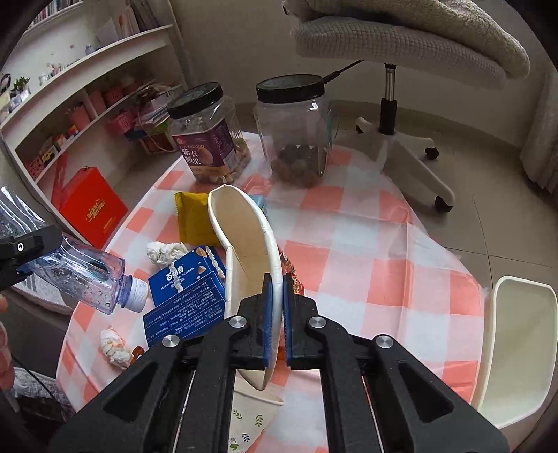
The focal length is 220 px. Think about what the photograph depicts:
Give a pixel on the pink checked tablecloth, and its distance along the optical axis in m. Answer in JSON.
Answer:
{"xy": [366, 265], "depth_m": 0.236}

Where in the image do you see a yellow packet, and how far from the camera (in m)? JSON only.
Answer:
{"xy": [194, 220], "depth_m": 0.270}

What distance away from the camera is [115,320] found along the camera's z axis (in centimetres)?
23.8

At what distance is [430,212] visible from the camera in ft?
1.84

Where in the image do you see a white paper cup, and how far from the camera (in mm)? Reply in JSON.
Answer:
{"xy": [244, 237], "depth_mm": 142}

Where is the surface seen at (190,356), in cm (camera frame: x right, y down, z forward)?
(-3.2, 4.7, 6.4)

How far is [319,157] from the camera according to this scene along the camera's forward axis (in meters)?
0.30

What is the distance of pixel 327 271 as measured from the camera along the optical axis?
0.795 ft

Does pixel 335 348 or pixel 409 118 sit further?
pixel 409 118

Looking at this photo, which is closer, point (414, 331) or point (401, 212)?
point (414, 331)

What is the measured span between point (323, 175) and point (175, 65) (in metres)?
1.22

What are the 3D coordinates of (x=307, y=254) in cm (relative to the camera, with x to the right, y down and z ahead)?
(3.4, 3.2, 26.1)

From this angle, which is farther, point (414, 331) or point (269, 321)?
point (414, 331)

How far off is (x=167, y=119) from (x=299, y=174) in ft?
3.33

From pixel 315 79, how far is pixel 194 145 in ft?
0.68

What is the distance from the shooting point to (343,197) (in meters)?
0.30

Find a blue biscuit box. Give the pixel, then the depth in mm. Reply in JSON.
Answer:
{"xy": [185, 300], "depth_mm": 203}

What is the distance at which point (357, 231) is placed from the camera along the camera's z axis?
26.4 centimetres

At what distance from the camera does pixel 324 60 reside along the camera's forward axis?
0.80 metres

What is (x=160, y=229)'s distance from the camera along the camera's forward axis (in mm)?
335

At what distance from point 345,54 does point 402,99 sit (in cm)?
88.1

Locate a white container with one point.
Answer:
(516, 348)
